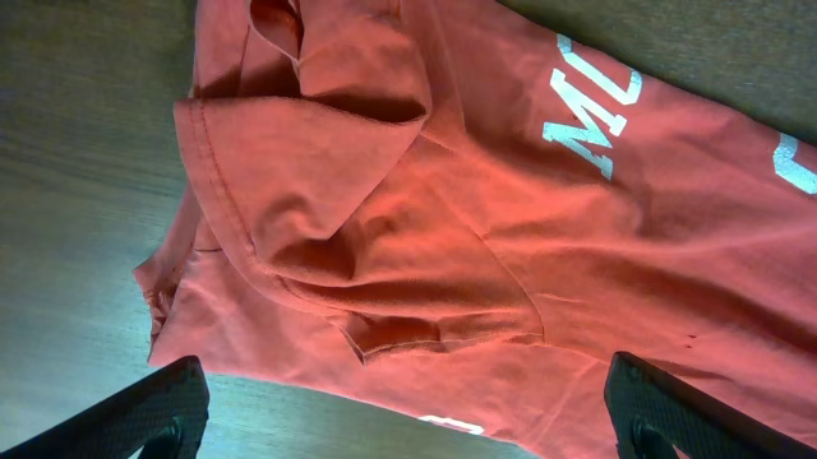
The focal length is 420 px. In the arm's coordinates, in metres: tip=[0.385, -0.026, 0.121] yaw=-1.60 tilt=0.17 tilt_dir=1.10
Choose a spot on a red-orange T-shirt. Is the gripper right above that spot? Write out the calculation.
Red-orange T-shirt: pixel (480, 214)
Spot straight below the gripper: (447, 202)
Error right in the picture ≈ 0.017 m
Error up in the picture ≈ -0.005 m
Picture right, in the arm's axes = (cos(yaw), sin(yaw)) = (cos(-1.60), sin(-1.60)) = (-0.029, -1.000)
Picture up, in the arm's axes = (-sin(yaw), cos(yaw)) = (1.000, -0.029)
Move = error right × picture right + error up × picture up = 0.017 × (-0.029, -1.000) + (-0.005) × (1.000, -0.029) = (-0.005, -0.017) m
Target = tip + move = (0.385, -0.026) + (-0.005, -0.017) = (0.380, -0.043) m
Length of the move = √((-0.005)² + (-0.017)²) = 0.018 m
Lined up (within 0.02 m)? 0.018 < 0.02, so yes
